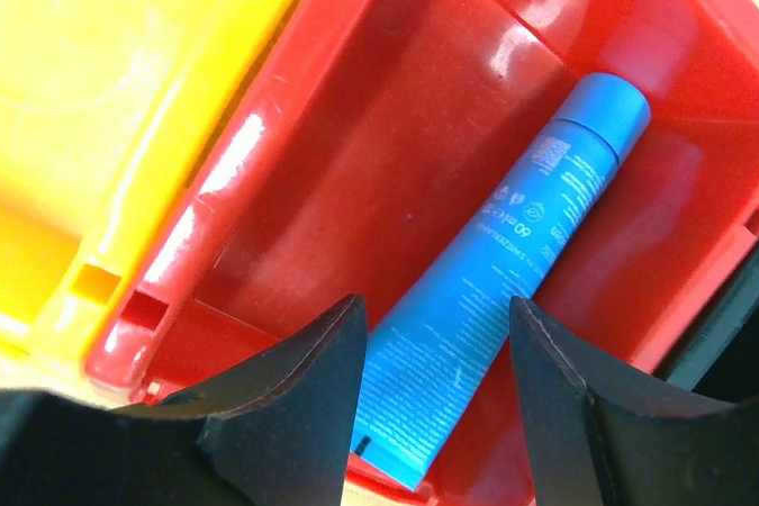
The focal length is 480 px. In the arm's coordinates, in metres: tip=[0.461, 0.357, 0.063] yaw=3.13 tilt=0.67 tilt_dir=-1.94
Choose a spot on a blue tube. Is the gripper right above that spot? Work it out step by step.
Blue tube: at (441, 333)
Where the gripper would land: (422, 307)
Error right in the image ≈ 0.003 m
Error up in the image ≈ -0.003 m
Image right, in the arm's axes = (cos(yaw), sin(yaw)) = (cos(3.13), sin(3.13)) = (-1.000, 0.012)
Image up, in the arm's axes = (-sin(yaw), cos(yaw)) = (-0.012, -1.000)
Move = error right · image right + error up · image up = 0.003 · (-1.000, 0.012) + (-0.003) · (-0.012, -1.000) = (-0.003, 0.003) m
Target = tip + move = (0.461, 0.357) + (-0.003, 0.003) = (0.458, 0.360) m
Distance to move = √((-0.003)² + 0.003²) = 0.004 m
Lined up (within 0.02 m)? 0.004 < 0.02, so yes
